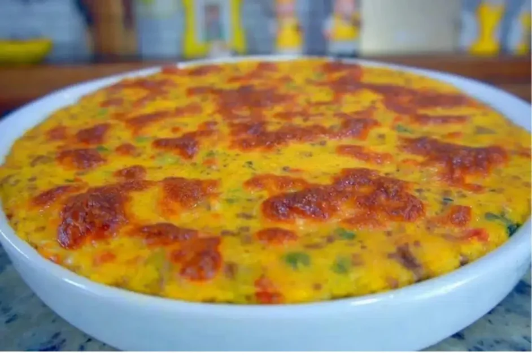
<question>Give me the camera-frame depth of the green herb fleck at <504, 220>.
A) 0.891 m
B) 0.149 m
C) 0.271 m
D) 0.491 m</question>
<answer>D)</answer>
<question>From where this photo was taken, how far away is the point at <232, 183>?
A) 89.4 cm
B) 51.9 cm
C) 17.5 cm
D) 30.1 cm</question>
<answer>B)</answer>
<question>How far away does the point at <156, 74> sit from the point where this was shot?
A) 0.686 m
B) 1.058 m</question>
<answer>A)</answer>
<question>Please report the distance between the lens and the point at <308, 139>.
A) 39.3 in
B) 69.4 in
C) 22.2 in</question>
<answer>C)</answer>
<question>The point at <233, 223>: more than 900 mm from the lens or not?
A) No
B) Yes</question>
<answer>A)</answer>
